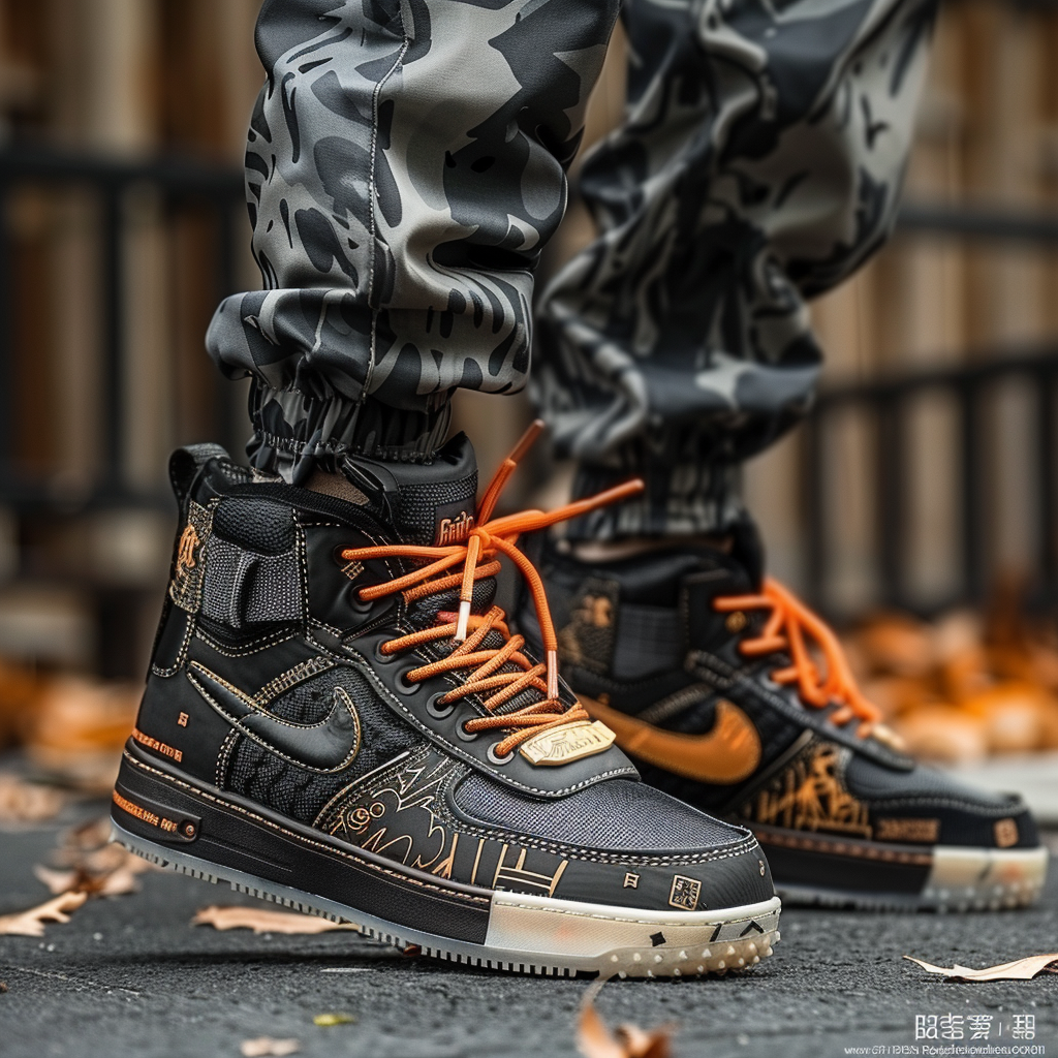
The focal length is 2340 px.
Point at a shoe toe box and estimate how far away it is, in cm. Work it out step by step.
Pixel: (627, 844)
Edges: (453, 800), (770, 882)
Apparent span = √((770 - 453)² + (882 - 800)²) = 327 px
Actual span ≈ 13.9 cm
Depth = focal length × actual span / apparent span = 2340 × 13.9 / 327 = 99.5 cm
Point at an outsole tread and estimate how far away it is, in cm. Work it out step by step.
Pixel: (607, 966)
Edges: (115, 839), (759, 961)
Apparent span = √((759 - 115)² + (961 - 839)²) = 655 px
Actual span ≈ 27.5 cm
Depth = focal length × actual span / apparent span = 2340 × 27.5 / 655 = 98.2 cm
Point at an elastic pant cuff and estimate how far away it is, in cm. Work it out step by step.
Pixel: (338, 432)
Edges: (255, 432), (447, 430)
Apparent span = √((447 - 255)² + (432 - 430)²) = 192 px
Actual span ≈ 8.5 cm
Depth = focal length × actual span / apparent span = 2340 × 8.5 / 192 = 103.6 cm
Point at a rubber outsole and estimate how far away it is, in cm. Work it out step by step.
Pixel: (529, 928)
Edges: (117, 838), (767, 955)
Apparent span = √((767 - 117)² + (955 - 838)²) = 660 px
Actual span ≈ 27.6 cm
Depth = focal length × actual span / apparent span = 2340 × 27.6 / 660 = 97.9 cm
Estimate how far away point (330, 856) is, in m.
1.01
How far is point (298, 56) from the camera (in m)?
1.02
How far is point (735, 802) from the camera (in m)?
1.20
